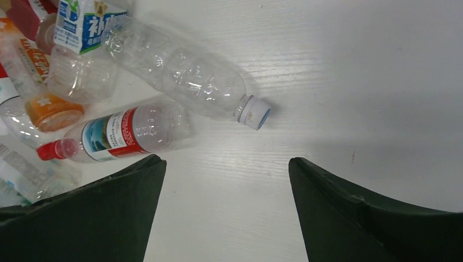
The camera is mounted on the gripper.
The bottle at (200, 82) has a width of 6.6 centimeters.
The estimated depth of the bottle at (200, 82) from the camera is 29.0 centimeters.
